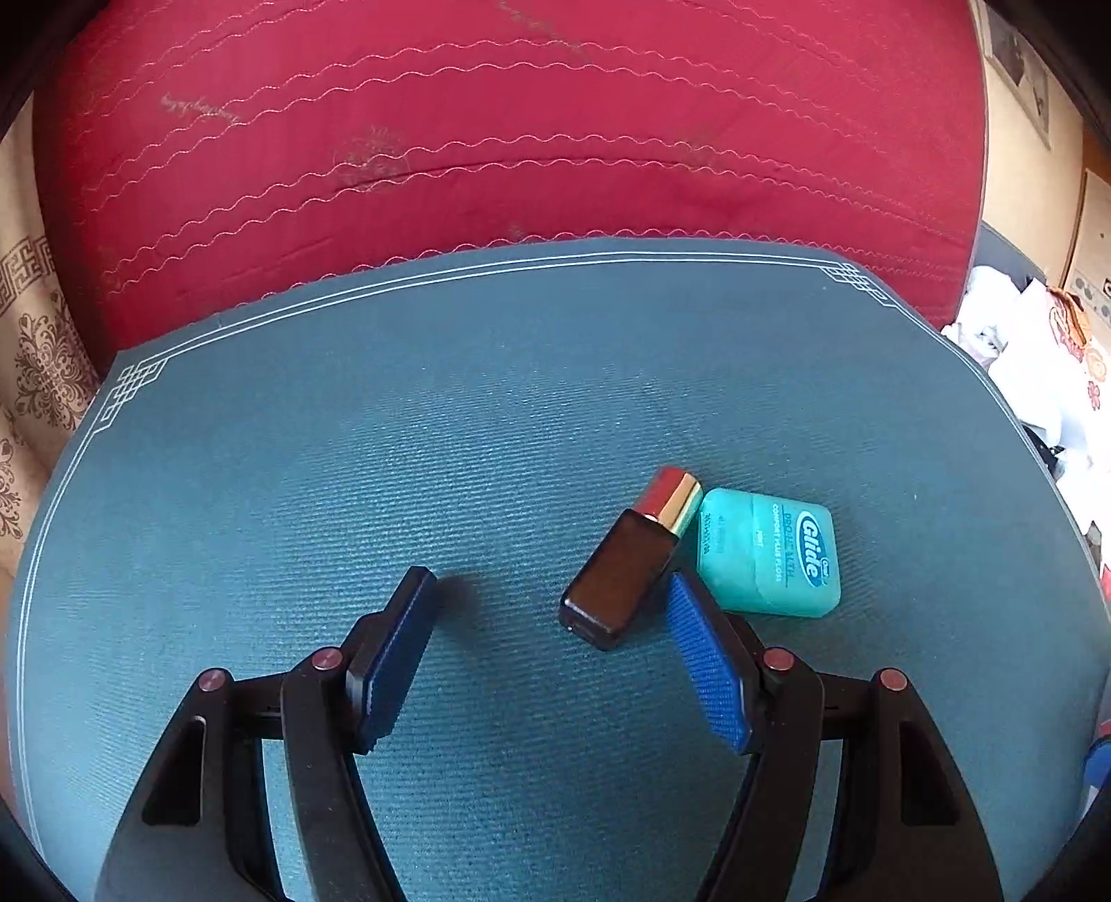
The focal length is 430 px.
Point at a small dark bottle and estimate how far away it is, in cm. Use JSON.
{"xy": [599, 602], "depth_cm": 10.6}
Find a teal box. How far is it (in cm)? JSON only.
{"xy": [765, 552], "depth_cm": 11.4}
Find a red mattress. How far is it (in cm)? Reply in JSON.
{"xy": [330, 161], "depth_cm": 25.6}
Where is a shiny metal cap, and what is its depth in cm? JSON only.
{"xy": [673, 496], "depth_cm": 12.5}
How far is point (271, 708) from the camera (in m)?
0.06
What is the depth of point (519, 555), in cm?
13.6
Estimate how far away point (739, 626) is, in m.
0.09
